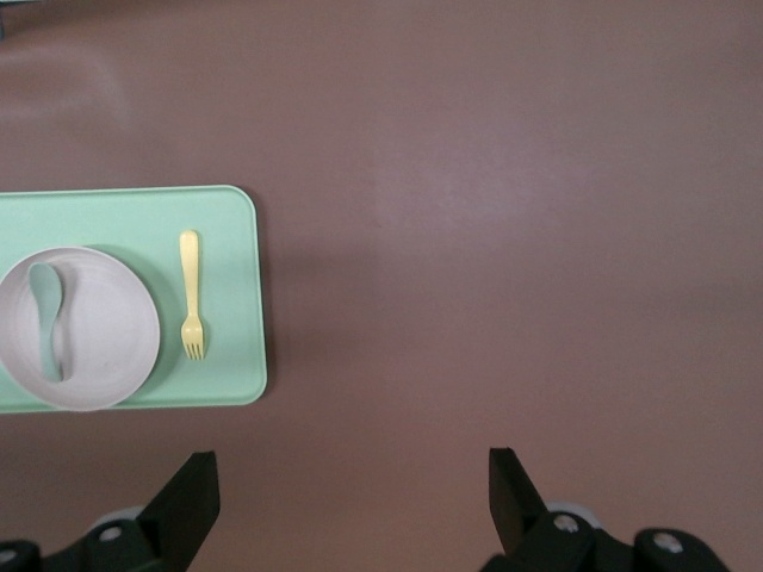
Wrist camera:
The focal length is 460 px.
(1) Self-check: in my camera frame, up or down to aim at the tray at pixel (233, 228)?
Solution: Move the hand up.
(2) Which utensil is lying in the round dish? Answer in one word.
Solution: Spoon
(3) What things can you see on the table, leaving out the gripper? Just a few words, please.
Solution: Tray, bowl, spoon and fork
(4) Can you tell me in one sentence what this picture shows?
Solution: A robot's black gripper fingers reach in over a brownish surface where a light green tray holds a pale round dish and some pastel cutlery.
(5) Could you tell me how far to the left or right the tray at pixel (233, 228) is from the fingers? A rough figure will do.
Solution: Just about 6 inches to the left.
